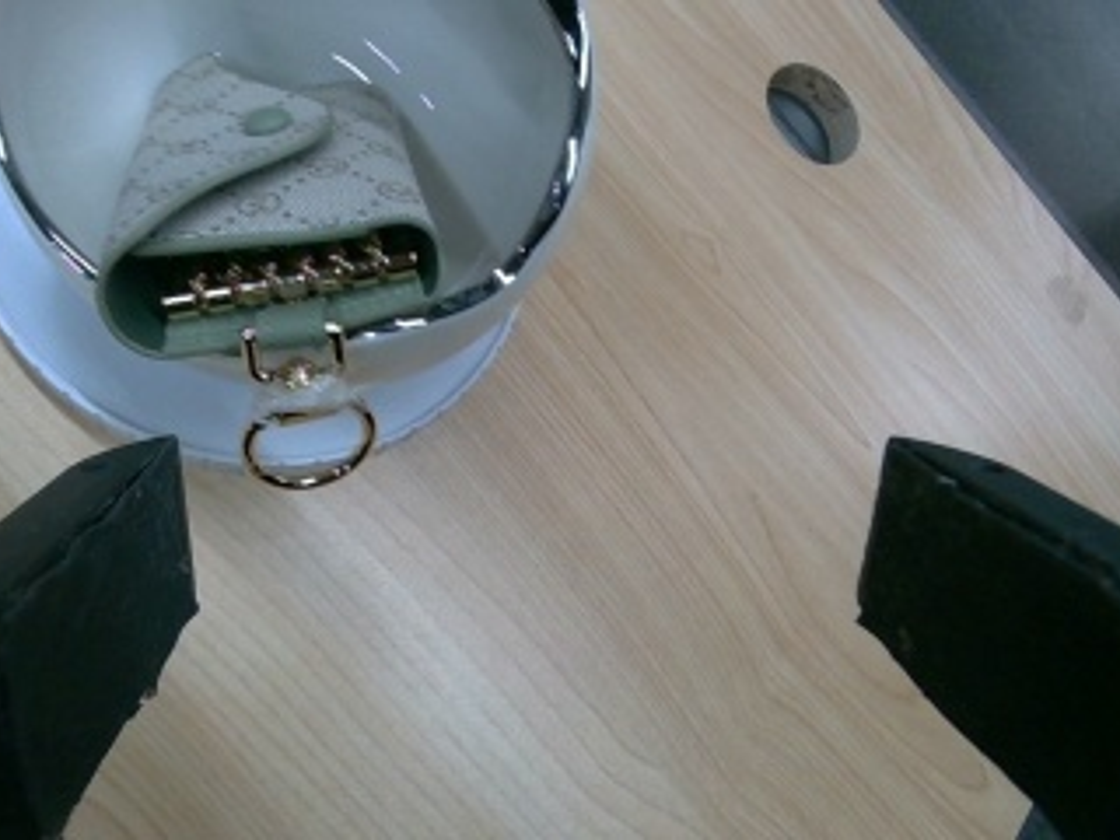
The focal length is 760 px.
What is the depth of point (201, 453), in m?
0.206
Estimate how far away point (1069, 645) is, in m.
0.064
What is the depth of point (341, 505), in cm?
22.9
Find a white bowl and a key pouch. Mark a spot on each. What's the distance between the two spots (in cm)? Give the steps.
White bowl: pixel (498, 152), depth ≈ 18.3 cm
Key pouch: pixel (267, 194), depth ≈ 14.6 cm
Difference in the image plane ≈ 5.1 cm
Depth difference = 18.3 - 14.6 = 3.7 cm
Distance = sqrt(difference in the image plane^2 + depth difference^2) = sqrt(5.1^2 + 3.7^2) = 6.3 cm
